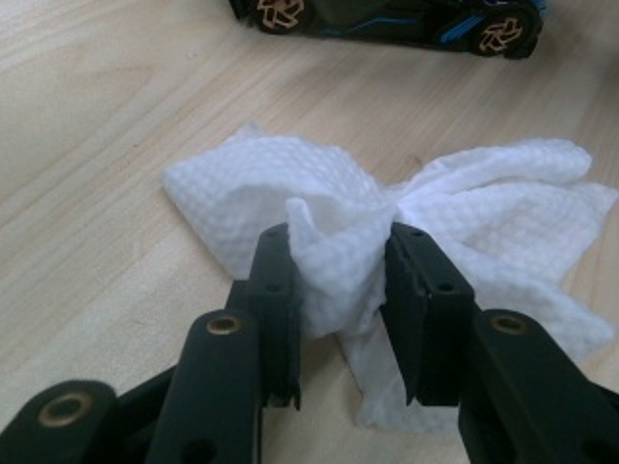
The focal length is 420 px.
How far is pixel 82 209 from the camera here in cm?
11.5

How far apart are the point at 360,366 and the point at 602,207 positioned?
11.9 centimetres

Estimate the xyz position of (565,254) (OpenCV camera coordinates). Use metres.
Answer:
(0.076, 0.007, 0.126)

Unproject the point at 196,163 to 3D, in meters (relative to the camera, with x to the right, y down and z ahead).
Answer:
(-0.029, -0.018, 0.108)

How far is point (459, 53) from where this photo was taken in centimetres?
18.2

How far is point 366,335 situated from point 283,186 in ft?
0.128

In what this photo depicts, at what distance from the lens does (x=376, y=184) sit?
0.118 metres

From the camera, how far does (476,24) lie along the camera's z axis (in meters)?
0.172

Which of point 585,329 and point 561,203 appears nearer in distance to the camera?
point 585,329

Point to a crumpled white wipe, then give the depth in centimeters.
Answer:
(374, 219), 9.5 centimeters

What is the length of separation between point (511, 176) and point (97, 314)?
11.9cm

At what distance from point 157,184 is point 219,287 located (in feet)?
0.124

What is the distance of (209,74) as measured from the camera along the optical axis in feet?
0.476

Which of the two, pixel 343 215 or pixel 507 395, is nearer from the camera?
pixel 507 395

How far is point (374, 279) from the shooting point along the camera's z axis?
9.1 centimetres

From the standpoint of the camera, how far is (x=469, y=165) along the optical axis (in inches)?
4.58

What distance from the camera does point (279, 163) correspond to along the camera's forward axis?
0.340 ft
